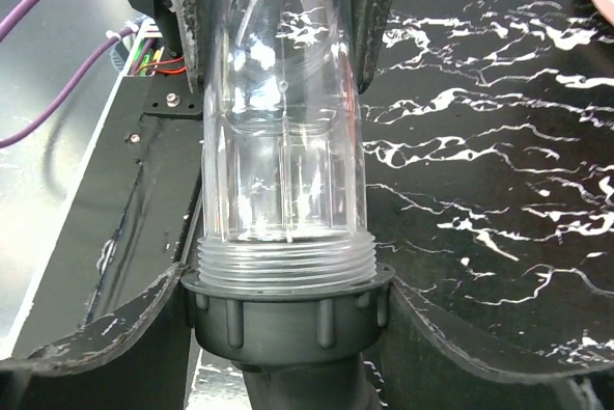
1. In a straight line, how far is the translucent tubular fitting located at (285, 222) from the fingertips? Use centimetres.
4.5
